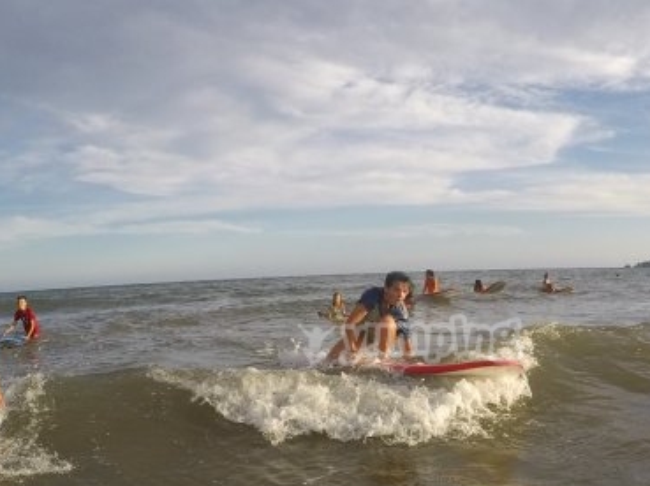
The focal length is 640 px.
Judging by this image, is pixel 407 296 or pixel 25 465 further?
pixel 407 296

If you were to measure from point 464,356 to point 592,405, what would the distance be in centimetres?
325

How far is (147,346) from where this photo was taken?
16.6 meters

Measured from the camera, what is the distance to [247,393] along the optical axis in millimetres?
8402

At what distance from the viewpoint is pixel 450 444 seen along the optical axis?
6.71 metres

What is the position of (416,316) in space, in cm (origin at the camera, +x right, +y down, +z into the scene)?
(359, 290, 2402)

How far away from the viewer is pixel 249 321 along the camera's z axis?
24.3 m

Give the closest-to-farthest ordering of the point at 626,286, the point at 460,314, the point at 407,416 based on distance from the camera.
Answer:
the point at 407,416 → the point at 460,314 → the point at 626,286

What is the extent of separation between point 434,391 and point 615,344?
5926 mm

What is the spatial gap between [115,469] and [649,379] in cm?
796

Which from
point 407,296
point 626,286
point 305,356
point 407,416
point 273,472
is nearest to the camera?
point 273,472

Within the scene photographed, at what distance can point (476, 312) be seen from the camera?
24.9 m

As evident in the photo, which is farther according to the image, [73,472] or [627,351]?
[627,351]

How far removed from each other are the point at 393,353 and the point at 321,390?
3.87 meters

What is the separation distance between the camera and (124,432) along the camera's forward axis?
7.66 m

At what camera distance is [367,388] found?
8.35 meters

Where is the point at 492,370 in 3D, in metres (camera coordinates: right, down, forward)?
(2.49, 1.91, 8.98)

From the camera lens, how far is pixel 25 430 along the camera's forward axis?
7886 millimetres

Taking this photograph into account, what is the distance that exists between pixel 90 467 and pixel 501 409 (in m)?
4.96

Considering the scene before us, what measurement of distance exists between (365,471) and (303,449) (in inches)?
40.1

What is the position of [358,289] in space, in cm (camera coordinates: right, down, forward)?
(319, 442, 5620)

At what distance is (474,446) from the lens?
659cm

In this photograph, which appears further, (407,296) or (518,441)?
(407,296)
